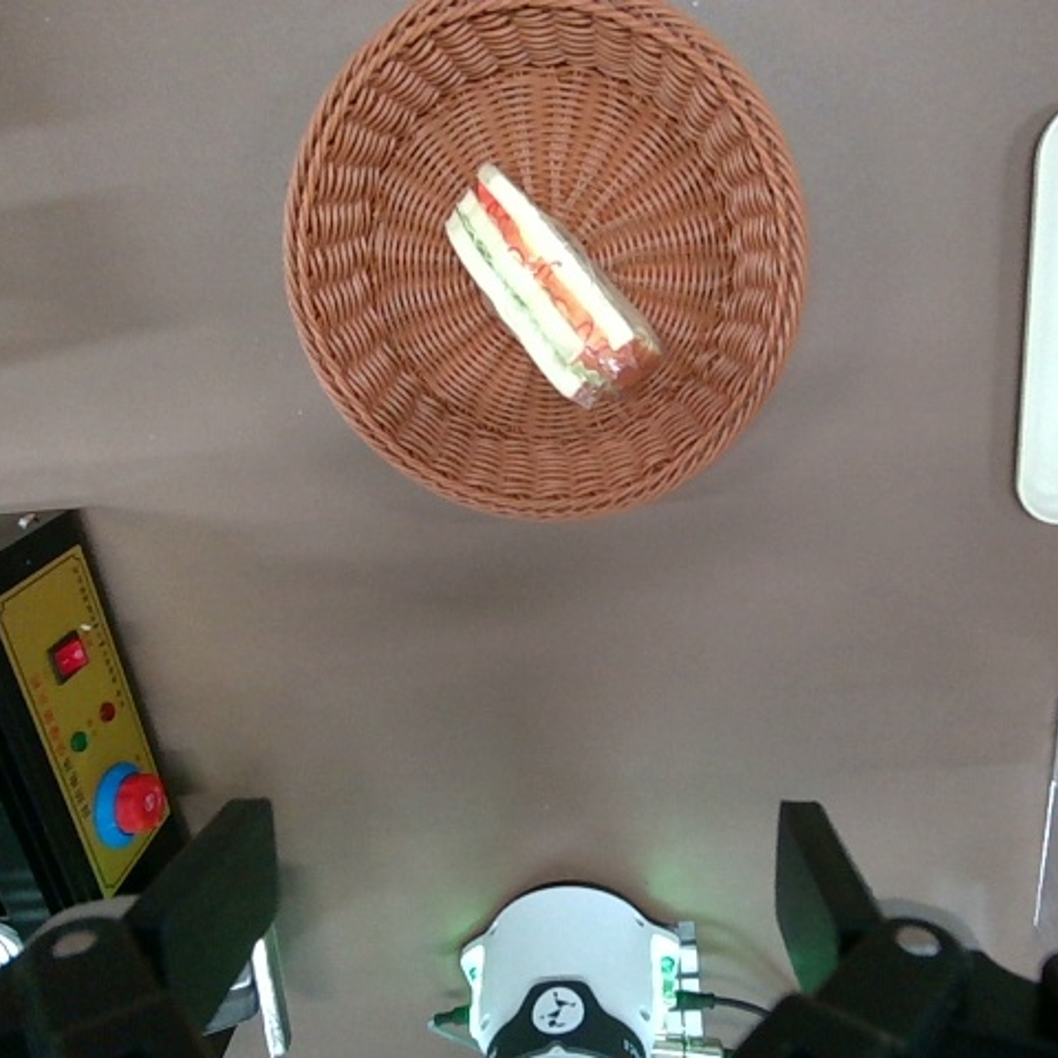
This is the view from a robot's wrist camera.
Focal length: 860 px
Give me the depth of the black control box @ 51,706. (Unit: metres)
Its depth is about 0.543 m.

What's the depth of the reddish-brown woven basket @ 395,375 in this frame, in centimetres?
Maybe 53.4 cm.

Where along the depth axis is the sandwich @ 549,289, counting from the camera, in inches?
17.2 in from the camera.

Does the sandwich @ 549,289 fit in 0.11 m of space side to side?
Yes

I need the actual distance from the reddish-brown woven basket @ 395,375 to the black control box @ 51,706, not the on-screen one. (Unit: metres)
I get 0.306 m.

